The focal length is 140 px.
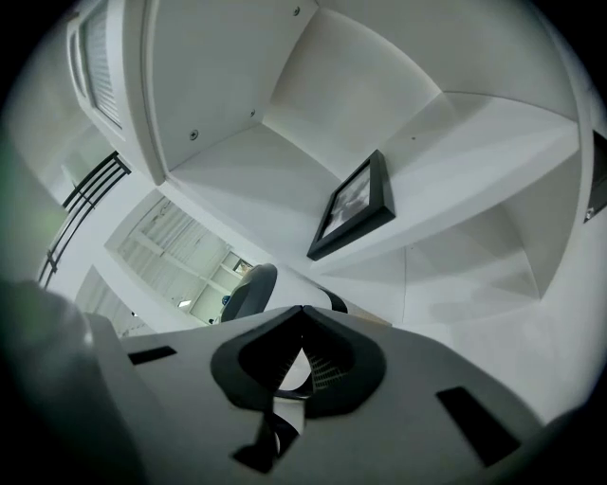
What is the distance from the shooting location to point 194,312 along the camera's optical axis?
4.228 meters

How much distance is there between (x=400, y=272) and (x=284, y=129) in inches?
15.38

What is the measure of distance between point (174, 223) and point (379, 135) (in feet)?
8.784

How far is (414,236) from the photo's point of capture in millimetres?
83

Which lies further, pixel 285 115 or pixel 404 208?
pixel 285 115

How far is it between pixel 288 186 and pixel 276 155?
68 mm

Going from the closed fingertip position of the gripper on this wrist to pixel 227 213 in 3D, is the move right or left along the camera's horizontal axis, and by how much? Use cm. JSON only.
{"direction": "left", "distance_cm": 8.2}

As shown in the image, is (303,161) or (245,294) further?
(245,294)

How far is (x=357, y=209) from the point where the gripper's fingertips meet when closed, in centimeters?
11.2

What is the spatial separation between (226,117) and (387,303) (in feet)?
1.303

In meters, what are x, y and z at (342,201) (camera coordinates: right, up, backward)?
(0.054, 0.054, -0.195)

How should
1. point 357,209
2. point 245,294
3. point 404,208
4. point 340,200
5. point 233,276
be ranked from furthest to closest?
point 233,276 > point 245,294 > point 340,200 > point 357,209 > point 404,208

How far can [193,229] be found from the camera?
241.1 cm

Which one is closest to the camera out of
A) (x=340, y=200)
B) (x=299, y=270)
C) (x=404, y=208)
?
(x=404, y=208)

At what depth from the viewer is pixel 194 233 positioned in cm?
254.6

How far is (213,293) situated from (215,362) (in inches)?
245.00

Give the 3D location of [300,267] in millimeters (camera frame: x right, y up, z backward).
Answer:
(-5, -34, -173)

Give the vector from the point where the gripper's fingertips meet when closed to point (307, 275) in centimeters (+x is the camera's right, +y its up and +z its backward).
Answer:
(1.1, 0.8, -7.0)

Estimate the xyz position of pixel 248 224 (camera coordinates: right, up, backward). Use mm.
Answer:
(-65, 18, -160)

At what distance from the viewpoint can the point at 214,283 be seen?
193.06 inches

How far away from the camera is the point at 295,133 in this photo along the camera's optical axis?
0.252 m

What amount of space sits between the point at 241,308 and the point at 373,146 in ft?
1.955

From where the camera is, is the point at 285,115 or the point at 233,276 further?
the point at 233,276

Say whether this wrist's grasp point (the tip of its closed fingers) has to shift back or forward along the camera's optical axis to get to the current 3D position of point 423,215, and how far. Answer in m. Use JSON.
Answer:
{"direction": "back", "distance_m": 0.030}

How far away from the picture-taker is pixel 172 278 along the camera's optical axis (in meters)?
2.393

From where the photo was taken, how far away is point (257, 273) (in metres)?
0.580

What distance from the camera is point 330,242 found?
15.0 centimetres
